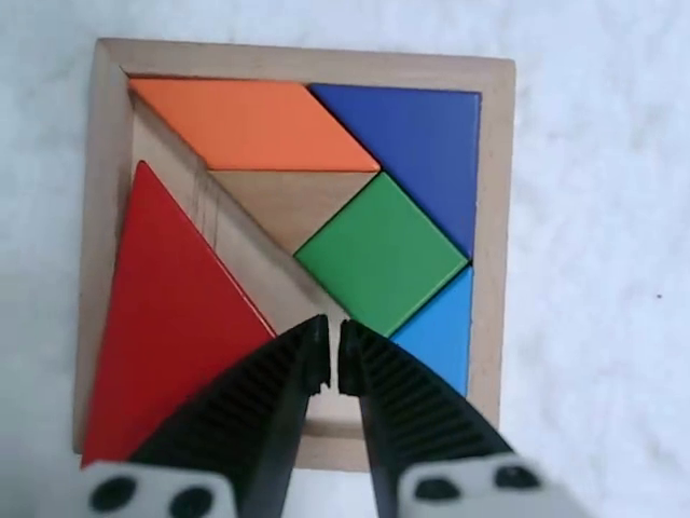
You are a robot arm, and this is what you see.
Q1. How far are point column 349, row 468 and point column 91, row 185 from each other? Measure in inches.
A1. 4.4

Q2. How far are point column 122, row 271 and point column 478, row 56 from each other? Measure in inches.
A2. 4.7

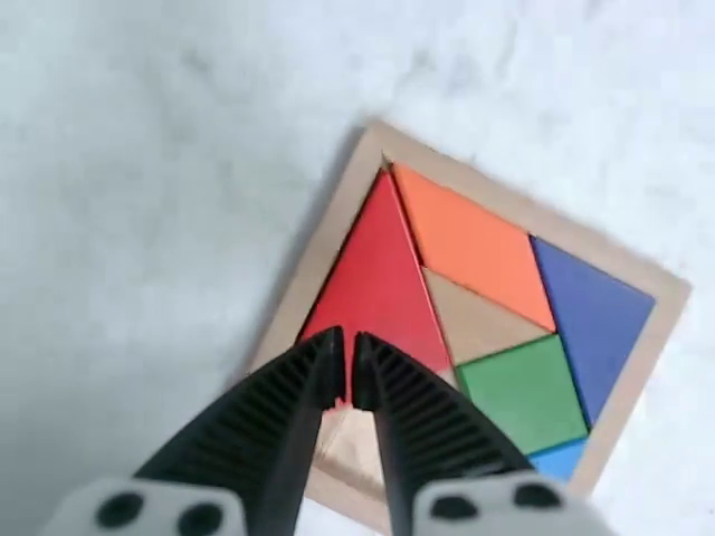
Q3. How far are point column 168, row 128 and point column 305, row 217 from each other? Measure in inches.
A3. 2.2

Q4. How far are point column 209, row 441 and point column 268, row 328 from each other? Measure in inches.
A4. 3.0

